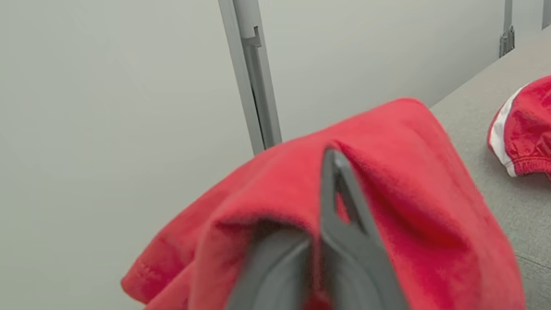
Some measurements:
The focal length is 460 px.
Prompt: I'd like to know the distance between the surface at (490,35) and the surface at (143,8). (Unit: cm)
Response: 117.1 centimeters

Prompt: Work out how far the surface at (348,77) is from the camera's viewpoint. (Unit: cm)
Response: 91.8 centimeters

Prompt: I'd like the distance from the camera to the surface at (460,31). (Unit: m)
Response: 1.228 meters

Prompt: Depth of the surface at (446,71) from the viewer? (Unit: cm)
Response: 121.5 centimeters

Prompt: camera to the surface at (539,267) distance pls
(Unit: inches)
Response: 15.4 inches

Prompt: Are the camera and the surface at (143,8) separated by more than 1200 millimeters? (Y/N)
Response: N

